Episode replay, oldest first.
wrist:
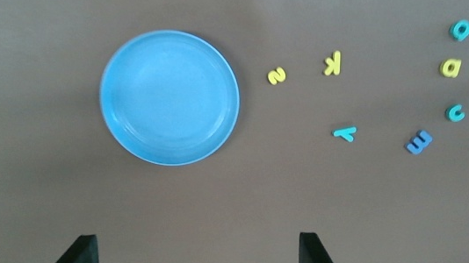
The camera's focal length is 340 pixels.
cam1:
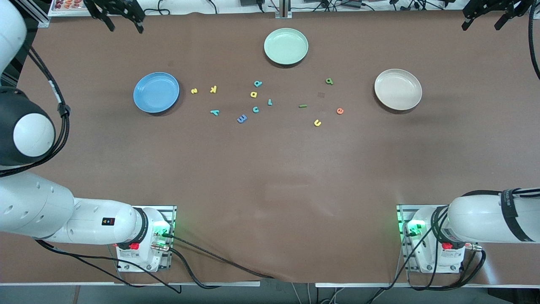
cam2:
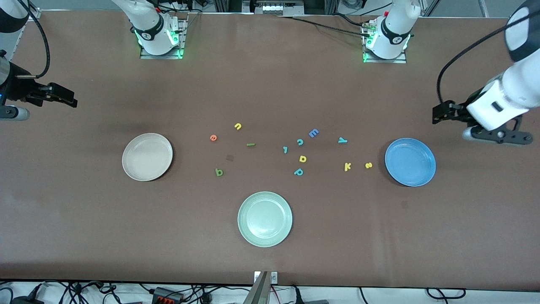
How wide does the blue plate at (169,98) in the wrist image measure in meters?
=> Roughly 0.200 m.
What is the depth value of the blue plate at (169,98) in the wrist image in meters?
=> Roughly 0.504 m.
